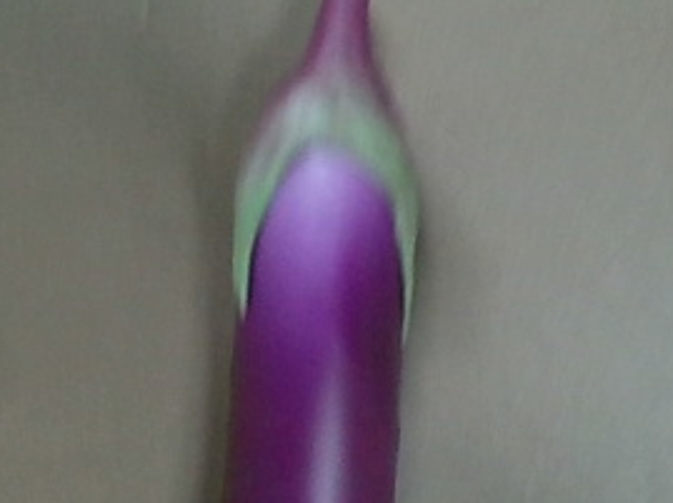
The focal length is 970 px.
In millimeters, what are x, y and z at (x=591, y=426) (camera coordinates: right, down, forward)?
(59, 40, 222)

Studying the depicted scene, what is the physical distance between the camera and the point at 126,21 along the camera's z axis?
21.1cm

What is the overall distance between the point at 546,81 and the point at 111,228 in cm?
10.1

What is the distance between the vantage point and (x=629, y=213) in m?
0.214

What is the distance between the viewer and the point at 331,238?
179mm

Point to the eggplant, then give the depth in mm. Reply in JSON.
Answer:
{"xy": [308, 496], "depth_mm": 187}

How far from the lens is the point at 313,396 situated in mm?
184

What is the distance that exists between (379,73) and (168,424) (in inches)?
3.65

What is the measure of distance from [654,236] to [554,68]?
0.143 feet

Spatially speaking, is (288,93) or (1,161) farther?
(1,161)

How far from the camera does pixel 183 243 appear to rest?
21.8 cm

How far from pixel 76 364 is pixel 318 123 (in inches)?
3.33

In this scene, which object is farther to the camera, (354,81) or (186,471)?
(186,471)

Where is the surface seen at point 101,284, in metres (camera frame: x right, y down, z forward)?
(-0.053, 0.007, 0.219)

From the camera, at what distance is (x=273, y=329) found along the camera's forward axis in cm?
18.4

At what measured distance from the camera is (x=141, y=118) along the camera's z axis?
0.214m

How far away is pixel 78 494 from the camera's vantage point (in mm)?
227
